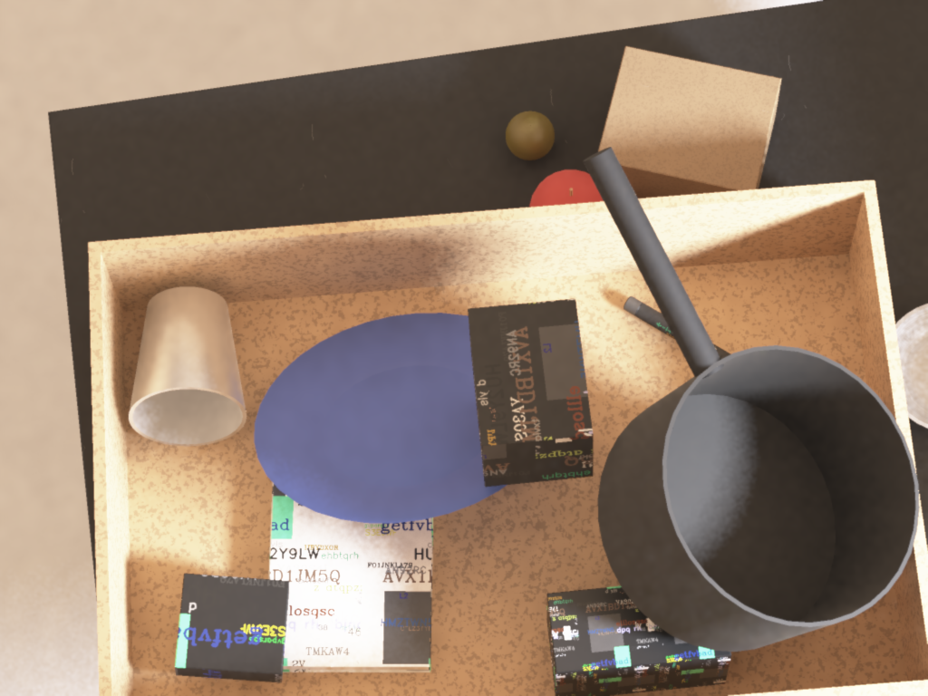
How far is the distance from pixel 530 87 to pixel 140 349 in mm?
397

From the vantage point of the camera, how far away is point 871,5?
228.8cm

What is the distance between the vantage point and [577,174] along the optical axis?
2.18m

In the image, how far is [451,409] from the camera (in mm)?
2118

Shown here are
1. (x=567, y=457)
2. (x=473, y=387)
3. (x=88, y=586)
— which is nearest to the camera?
(x=567, y=457)

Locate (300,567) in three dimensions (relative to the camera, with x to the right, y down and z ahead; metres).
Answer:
(-0.125, 0.167, 2.100)

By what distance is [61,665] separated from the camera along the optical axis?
3.03 metres

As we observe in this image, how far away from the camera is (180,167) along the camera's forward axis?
2.25 m

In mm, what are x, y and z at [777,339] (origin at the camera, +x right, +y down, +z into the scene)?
(247, -7, 2176)

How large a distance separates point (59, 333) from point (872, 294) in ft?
4.37

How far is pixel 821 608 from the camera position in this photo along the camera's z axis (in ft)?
6.54

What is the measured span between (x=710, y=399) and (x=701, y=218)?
16.2cm

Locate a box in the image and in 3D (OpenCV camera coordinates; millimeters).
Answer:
(689,125), at (178, -176, 2175)

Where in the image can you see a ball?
(529,135)

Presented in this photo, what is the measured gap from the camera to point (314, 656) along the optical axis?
2.07 m

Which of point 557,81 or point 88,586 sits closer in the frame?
point 557,81

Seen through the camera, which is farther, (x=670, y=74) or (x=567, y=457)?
(x=670, y=74)

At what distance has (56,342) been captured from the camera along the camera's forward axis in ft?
10.40

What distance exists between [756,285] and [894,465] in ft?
0.90
